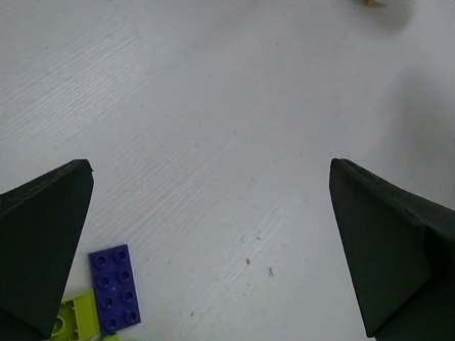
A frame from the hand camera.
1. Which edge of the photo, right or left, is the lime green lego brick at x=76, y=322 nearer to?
left
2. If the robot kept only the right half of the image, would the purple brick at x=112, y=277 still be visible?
no
